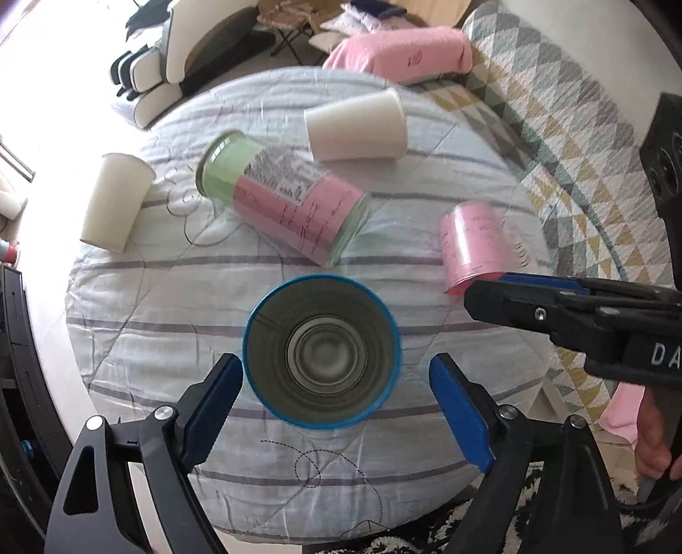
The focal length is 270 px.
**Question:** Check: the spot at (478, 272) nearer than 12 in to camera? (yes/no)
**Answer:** yes

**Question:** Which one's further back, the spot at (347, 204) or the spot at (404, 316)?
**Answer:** the spot at (404, 316)

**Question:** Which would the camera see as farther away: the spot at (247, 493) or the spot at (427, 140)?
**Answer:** the spot at (427, 140)

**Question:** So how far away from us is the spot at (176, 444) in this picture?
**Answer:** about 2.4 in

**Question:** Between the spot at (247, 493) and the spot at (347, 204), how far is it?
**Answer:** about 9.7 in

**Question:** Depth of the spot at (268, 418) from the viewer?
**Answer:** about 7.5 in

